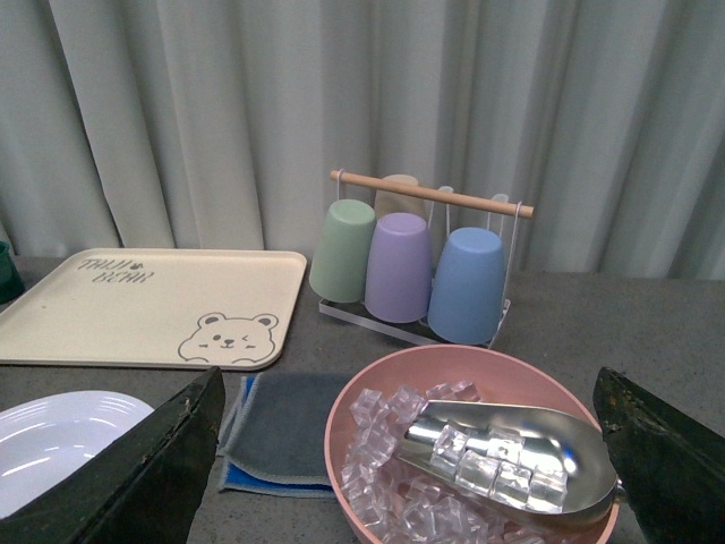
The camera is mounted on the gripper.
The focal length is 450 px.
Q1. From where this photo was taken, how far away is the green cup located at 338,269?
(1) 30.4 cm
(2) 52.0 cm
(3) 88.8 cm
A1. (2) 52.0 cm

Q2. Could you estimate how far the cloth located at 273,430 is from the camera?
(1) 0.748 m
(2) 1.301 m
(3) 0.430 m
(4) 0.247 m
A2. (3) 0.430 m

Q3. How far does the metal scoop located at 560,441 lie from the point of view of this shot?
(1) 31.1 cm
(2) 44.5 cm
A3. (1) 31.1 cm

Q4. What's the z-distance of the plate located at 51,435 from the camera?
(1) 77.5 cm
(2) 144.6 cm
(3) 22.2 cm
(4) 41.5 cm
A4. (4) 41.5 cm

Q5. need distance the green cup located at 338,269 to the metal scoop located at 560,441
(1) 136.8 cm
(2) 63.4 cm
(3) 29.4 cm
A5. (3) 29.4 cm

